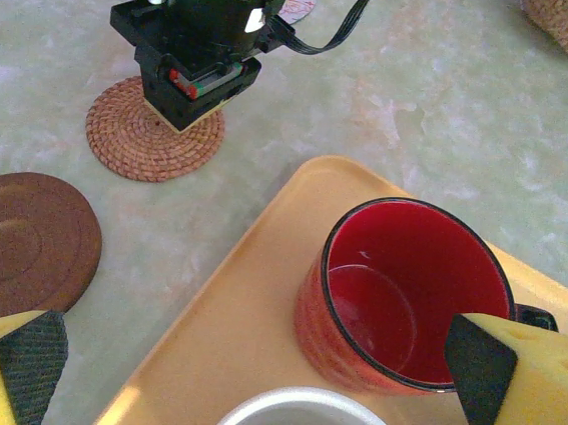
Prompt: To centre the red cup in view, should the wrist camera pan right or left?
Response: Right.

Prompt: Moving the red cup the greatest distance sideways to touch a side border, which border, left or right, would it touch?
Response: Left.

